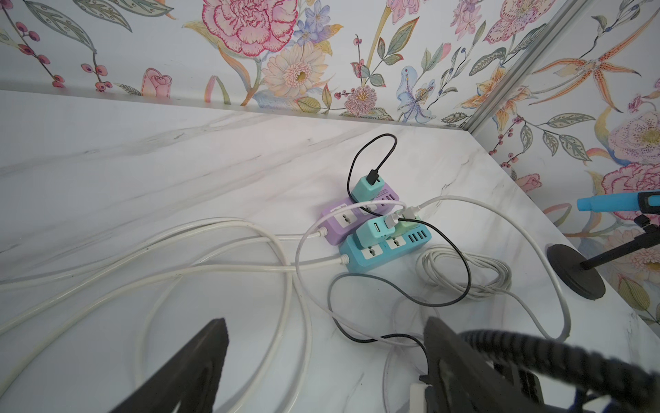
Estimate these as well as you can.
* **the teal power strip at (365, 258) fingertip range:** 23.4 centimetres
